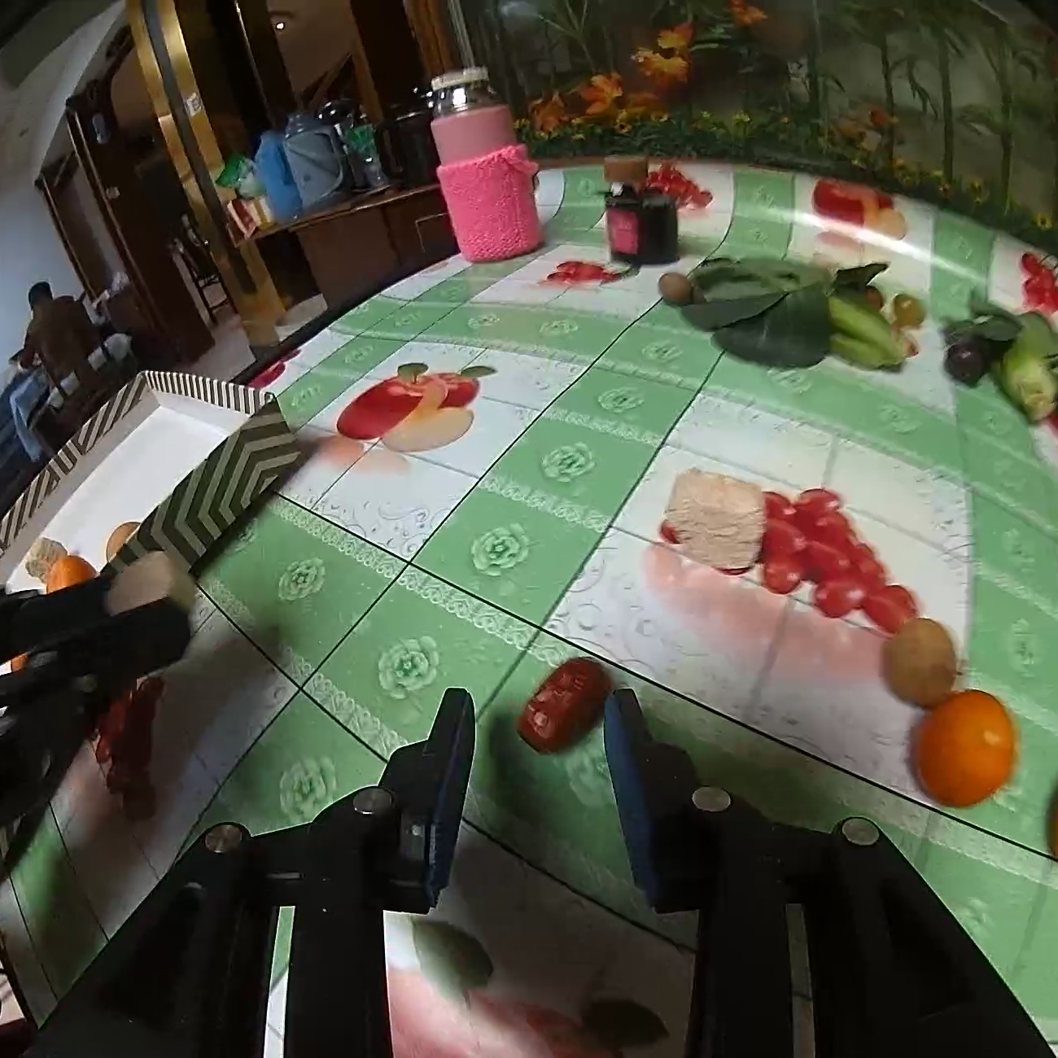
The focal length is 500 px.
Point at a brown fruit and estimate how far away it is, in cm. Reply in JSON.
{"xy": [922, 672], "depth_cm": 10.6}
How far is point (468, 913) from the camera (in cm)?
10.7
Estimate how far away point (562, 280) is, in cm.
32.8
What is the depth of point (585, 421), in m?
0.213
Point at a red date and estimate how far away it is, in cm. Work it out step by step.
Position in the image: (564, 714)
Opposite edges: (529, 747), (603, 666)
Span in the image = √((603 - 529)² + (747 - 666)²) = 110 px
Real span ≈ 2.8 cm
Depth = focal length · real span / span in the image = 500 · 2.8 / 110 = 12.7 cm
